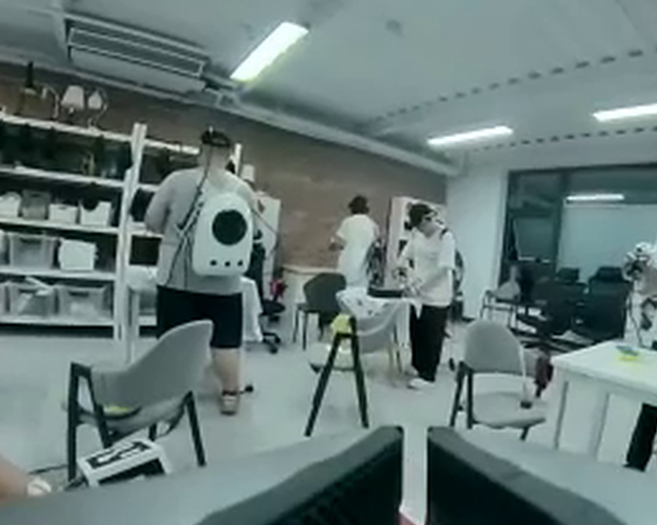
From where the camera is, is the spot at (112, 241) the more distant one compared to the spot at (178, 344)?
yes
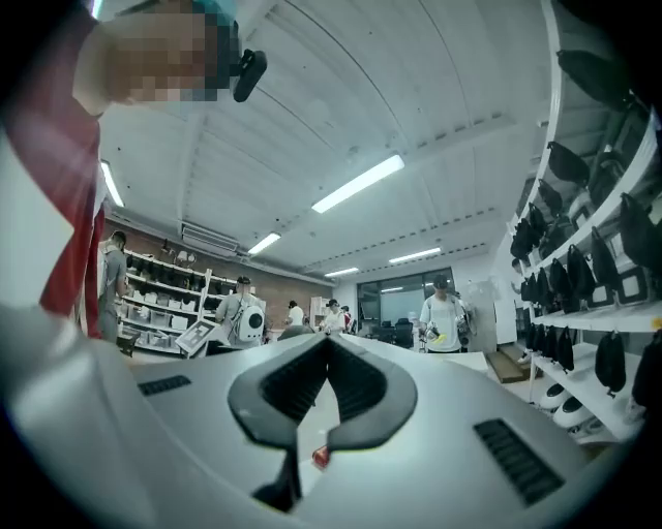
From where the camera is, is the spot at (422, 231) the more distant one compared to the spot at (254, 166)?
yes
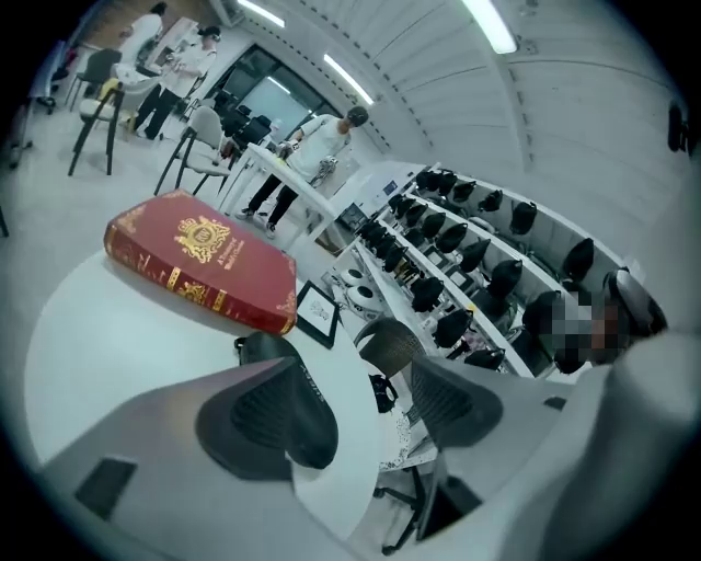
From where the camera is, is the spot at (382, 324) the more distant one compared to the spot at (469, 279)?
no
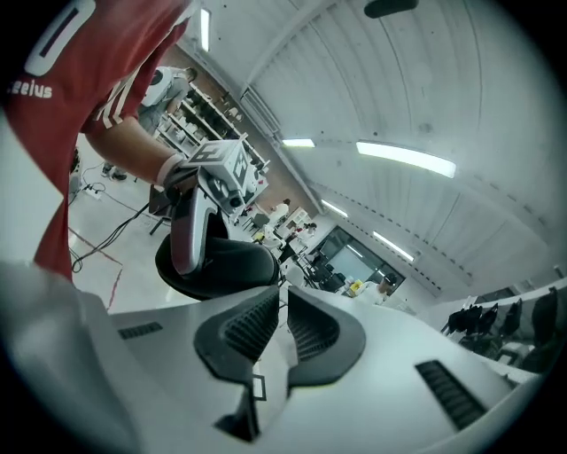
From where the camera is, is the spot at (392, 241) the more distant one compared to the spot at (262, 160)?
no
